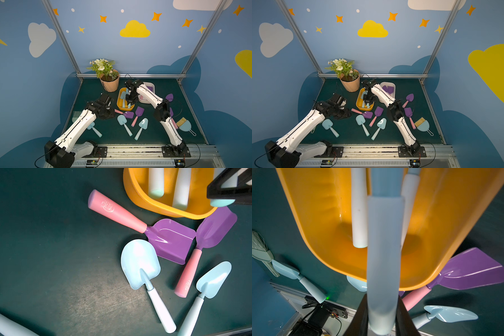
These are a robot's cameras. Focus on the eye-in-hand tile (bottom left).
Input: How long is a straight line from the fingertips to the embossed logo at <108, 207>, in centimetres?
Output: approx. 16.2 centimetres
